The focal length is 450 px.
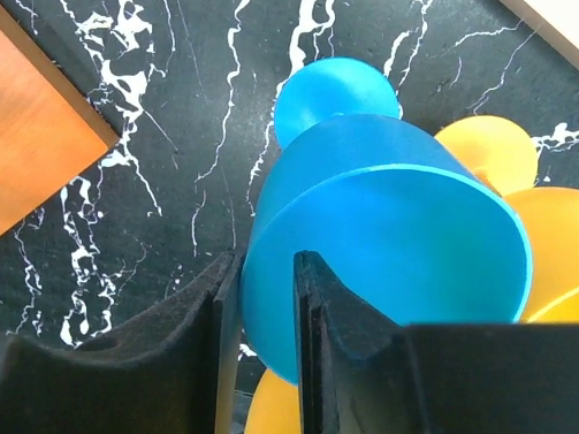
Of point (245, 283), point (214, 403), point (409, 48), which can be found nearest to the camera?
point (214, 403)

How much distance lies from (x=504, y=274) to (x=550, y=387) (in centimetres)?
11.3

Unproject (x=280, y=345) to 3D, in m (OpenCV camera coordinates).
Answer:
(-0.003, 0.042, 0.150)

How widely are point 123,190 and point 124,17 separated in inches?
4.29

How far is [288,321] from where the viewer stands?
0.16 m

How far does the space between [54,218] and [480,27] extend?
0.975 feet

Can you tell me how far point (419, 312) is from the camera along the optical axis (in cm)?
16.2

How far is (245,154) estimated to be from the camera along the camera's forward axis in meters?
0.28

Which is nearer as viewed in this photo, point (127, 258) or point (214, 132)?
point (214, 132)

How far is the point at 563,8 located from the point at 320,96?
4.89 inches

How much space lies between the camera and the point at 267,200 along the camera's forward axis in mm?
137

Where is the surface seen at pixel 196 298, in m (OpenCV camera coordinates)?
(-0.020, 0.017, 0.097)

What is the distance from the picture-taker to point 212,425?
93mm

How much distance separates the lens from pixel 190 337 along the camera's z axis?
7.8 cm

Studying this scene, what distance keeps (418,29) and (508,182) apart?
4.32 inches

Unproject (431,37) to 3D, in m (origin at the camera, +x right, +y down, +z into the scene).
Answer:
(0.078, -0.099, 0.245)

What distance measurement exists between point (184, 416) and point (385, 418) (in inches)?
1.44

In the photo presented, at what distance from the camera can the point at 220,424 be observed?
0.10 m

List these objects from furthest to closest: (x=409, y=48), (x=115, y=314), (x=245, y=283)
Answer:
(x=115, y=314) → (x=409, y=48) → (x=245, y=283)

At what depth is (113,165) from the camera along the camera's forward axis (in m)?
0.29

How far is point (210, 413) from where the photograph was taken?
0.09 metres

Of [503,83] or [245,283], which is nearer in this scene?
[245,283]

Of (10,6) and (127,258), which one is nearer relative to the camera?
(10,6)
